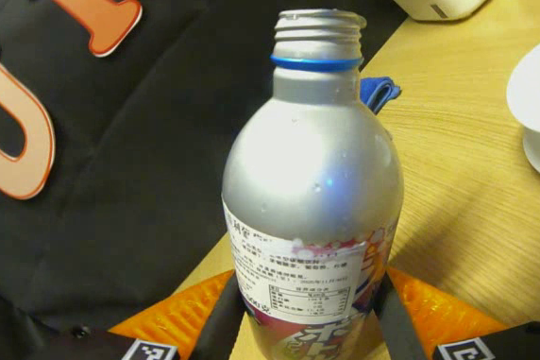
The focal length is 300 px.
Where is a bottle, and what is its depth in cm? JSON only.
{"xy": [312, 176], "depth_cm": 7.8}
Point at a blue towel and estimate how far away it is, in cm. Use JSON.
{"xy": [379, 91], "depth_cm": 36.9}
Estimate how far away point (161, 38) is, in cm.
39.4
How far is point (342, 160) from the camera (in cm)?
8.0
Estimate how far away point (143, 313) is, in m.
0.086
